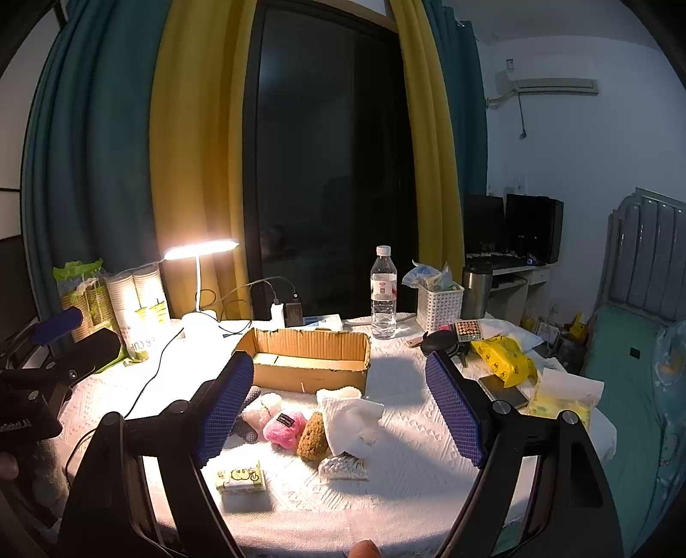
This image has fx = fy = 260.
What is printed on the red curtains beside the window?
The curtains aren't red; they're yellow and teal.

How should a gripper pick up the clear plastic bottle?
Grip it gently around the middle and keep it upright so it doesn't get crushed or tip over.

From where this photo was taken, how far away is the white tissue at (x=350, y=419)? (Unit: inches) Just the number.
11.8

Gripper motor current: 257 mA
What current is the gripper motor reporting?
The gripper motor is reporting 257 mA.

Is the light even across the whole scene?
No, brighter on the left, dimmer on the right.

